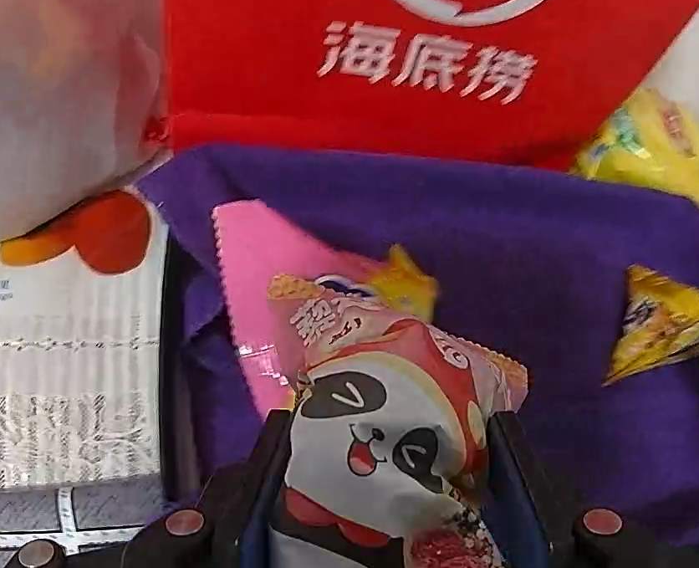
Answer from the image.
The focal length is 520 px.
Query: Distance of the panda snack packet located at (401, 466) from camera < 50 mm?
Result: no
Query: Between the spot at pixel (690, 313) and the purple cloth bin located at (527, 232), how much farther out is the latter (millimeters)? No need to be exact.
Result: 68 mm
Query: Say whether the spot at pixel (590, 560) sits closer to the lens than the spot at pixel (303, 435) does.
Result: yes
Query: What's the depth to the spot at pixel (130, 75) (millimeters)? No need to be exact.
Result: 222 mm
